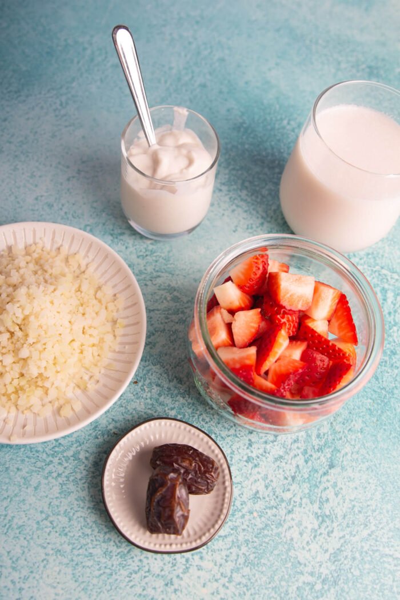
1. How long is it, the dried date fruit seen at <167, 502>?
At full length, the dried date fruit seen at <167, 502> measures close to 39 mm.
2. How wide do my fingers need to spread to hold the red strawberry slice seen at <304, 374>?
The real width of the red strawberry slice seen at <304, 374> is roughly 21 mm.
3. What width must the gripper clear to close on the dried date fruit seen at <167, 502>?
The dried date fruit seen at <167, 502> is approximately 26 mm in width.
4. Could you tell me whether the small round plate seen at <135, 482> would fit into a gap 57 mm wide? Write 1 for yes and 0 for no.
0
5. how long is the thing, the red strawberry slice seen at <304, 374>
Lengthwise, the red strawberry slice seen at <304, 374> comes in at around 38 mm.
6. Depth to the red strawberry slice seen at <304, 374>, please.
Along the camera's viewing axis, the red strawberry slice seen at <304, 374> is 519 mm out.
